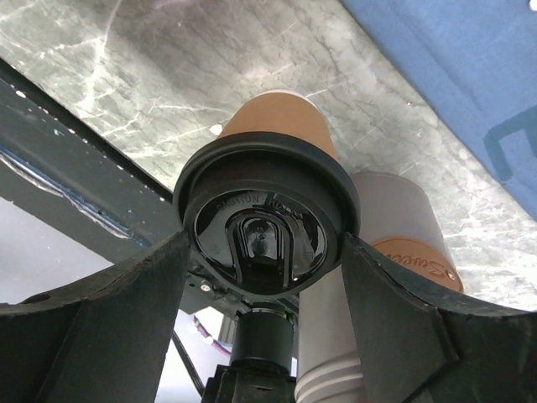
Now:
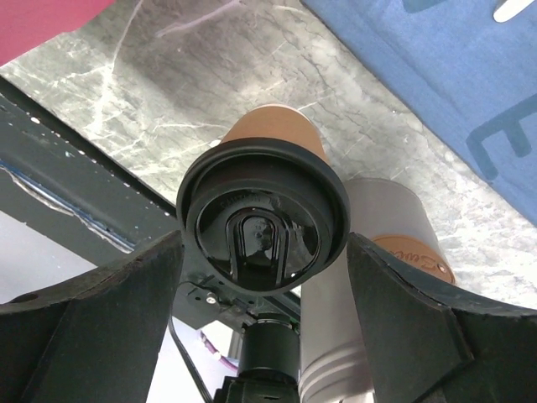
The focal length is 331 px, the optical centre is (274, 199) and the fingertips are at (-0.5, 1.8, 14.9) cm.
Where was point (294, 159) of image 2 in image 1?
[301, 157]
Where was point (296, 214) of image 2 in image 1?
[302, 217]
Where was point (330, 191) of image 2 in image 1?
[339, 192]
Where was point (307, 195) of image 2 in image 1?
[314, 197]
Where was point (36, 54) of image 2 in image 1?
[20, 21]
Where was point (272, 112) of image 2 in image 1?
[279, 100]
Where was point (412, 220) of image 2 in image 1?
[419, 219]
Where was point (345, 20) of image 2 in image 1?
[365, 1]
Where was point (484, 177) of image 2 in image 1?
[498, 177]
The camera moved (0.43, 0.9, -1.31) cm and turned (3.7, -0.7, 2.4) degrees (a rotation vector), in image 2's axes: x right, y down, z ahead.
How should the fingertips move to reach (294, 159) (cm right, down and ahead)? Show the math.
Same point in image 1: (301, 157)
Lens distortion: small
Without the rotation = (301, 157) rotated by (-3.7, 0.7, -2.4) degrees = (304, 177)
Shift in y = 177 - 159 = 18 px
Pixels from centre = 177 - 199 = -22 px
Depth = (focal length * move down - pixels from centre * move ahead) / shift = (331 * 0.9 - (-22) * (-1.31)) / 18 = (297.9 - 28.82) / 18 = 269.08 / 18 = 14.9 cm
Right of the camera = (x - centre x) * depth / focal length = (294 - 274) * 14.9 / 331 = 0.9 cm
Down from the camera = (y - centre y) * depth / focal length = (159 - 199) * 14.9 / 331 = -1.8 cm
From the fingertips = (right, down, depth) - fingertips = (0.9, -1.8, 14.9) - (-0.5, 1.8, 14.9) = (1.4, -3.6, 0.0) cm
Would the fingertips close on that exact spot? no
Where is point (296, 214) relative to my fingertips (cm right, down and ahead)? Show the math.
Same point in image 1: (302, 217)
Lens distortion: small
Without the rotation = (302, 217) rotated by (-3.7, 0.7, -2.4) degrees = (307, 237)
Shift in y = 237 - 214 = 23 px
Pixels from centre = 237 - 199 = 38 px
Depth = (focal length * move down - pixels from centre * move ahead) / shift = (331 * 0.9 - 38 * (-1.31)) / 23 = (297.9 - (-49.78)) / 23 = 347.68 / 23 = 15.1 cm
Right of the camera = (x - centre x) * depth / focal length = (296 - 274) * 15.1 / 331 = 1.0 cm
Down from the camera = (y - centre y) * depth / focal length = (214 - 199) * 15.1 / 331 = 0.7 cm
From the fingertips = (right, down, depth) - fingertips = (1.0, 0.7, 15.1) - (-0.5, 1.8, 14.9) = (1.5, -1.1, 0.2) cm
Would the fingertips close on that exact spot? maybe
